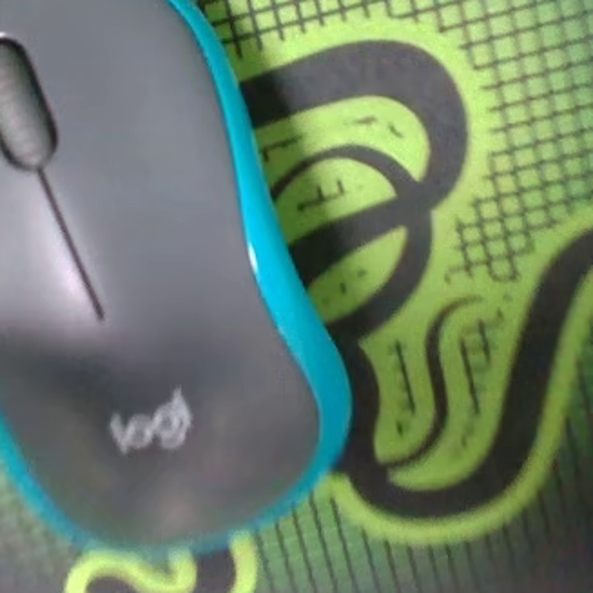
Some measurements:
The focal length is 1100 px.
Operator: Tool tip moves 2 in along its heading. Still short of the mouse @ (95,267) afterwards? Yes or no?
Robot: no
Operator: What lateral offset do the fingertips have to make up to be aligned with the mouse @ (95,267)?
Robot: left: 16 mm
